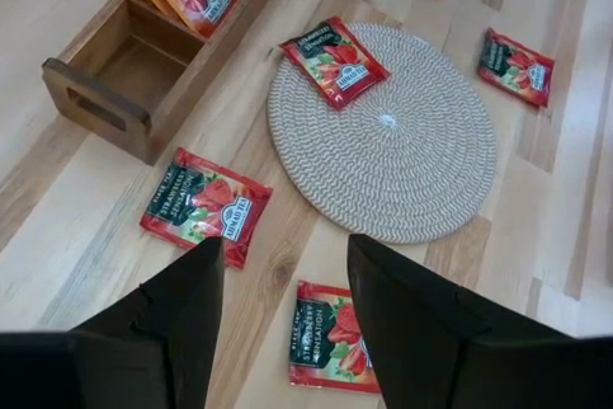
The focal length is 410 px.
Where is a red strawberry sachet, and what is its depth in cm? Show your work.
Location: (207, 203)
Edge pixels: (159, 187), (253, 229)
Span in pixels = √((253 − 159)² + (229 − 187)²) = 103 px
Physical span ≈ 7.2 cm
Depth = focal length × physical span / span in pixels = 410 × 7.2 / 103 = 28.7 cm
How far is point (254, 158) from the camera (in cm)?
31.2
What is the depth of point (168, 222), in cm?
27.9
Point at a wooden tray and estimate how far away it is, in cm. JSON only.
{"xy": [128, 78], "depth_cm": 30.7}
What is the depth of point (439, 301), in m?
0.069
